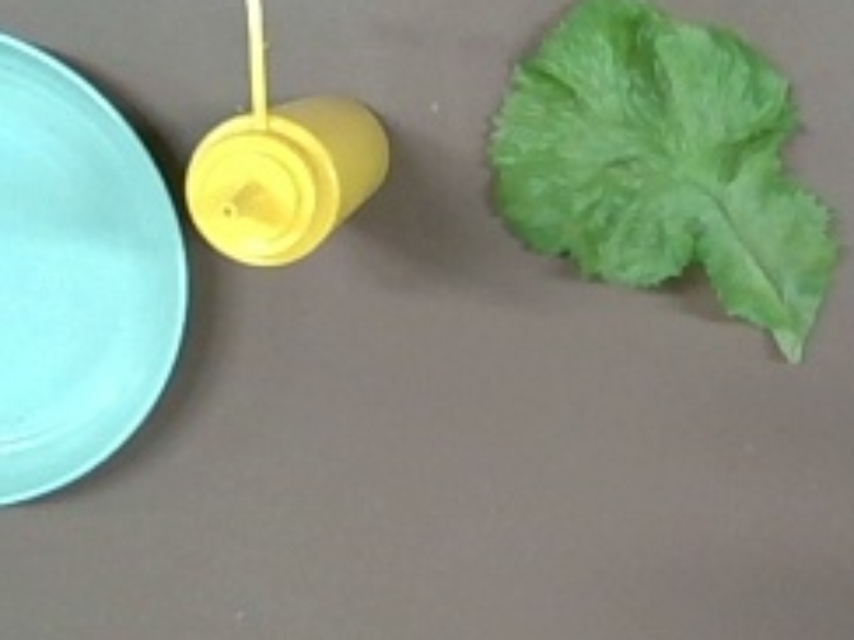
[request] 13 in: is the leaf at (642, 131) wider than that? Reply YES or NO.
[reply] NO
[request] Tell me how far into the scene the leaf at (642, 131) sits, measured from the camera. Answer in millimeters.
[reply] 529 mm
